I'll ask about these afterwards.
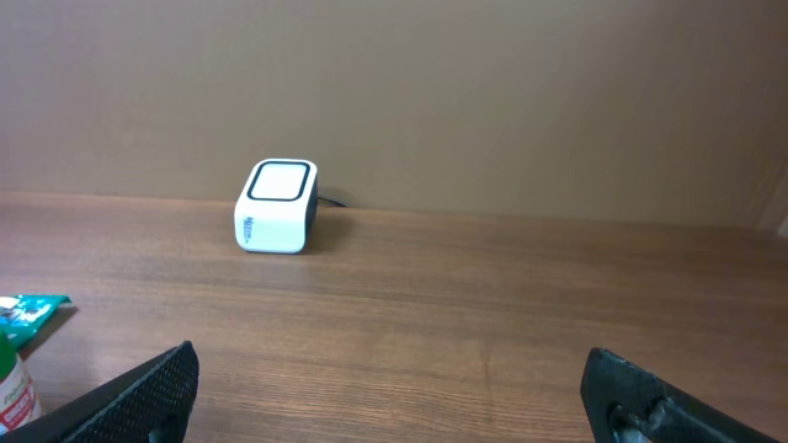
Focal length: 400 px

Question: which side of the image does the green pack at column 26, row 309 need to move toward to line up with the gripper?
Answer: right

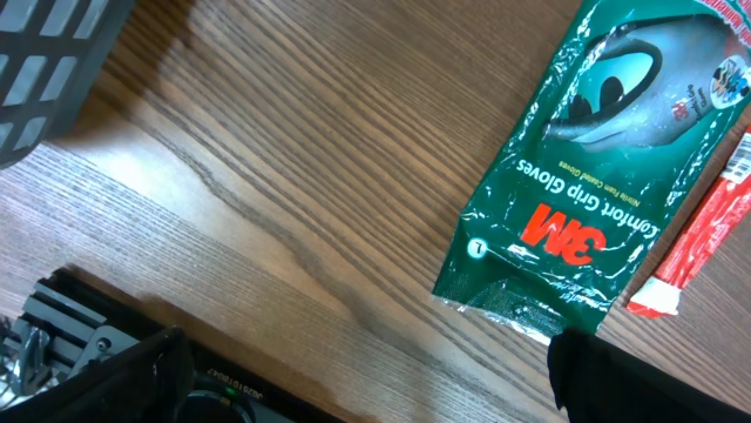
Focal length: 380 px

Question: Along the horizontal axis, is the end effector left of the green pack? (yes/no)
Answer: yes

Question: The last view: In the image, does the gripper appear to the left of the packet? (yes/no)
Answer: yes

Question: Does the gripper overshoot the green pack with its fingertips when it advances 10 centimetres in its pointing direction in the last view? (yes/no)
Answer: no

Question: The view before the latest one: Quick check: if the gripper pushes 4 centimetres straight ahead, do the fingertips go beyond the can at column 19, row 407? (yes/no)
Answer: no

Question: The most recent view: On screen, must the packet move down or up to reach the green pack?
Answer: up

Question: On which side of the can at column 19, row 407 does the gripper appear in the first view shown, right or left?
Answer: right

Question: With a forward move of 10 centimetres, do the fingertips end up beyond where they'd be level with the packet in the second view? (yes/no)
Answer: no

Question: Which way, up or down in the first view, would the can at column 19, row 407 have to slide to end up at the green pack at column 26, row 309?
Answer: up

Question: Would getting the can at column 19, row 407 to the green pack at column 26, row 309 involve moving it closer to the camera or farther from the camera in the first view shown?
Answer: farther

